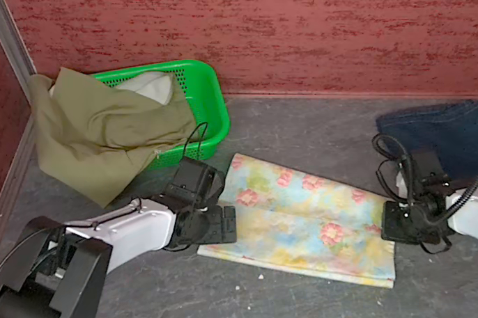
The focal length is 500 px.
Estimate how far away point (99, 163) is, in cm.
97.7
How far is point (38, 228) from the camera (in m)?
0.516
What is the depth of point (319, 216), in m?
1.008
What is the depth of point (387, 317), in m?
0.898
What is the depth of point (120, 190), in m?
0.975
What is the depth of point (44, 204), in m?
1.061
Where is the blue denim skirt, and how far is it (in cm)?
(469, 142), 111.0 cm
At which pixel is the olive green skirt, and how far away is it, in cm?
(95, 136), 114.1 cm
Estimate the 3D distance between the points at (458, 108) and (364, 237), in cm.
39.4
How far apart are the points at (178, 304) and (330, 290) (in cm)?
27.8
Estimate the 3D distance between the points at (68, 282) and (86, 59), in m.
0.811
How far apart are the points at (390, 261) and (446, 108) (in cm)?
41.7
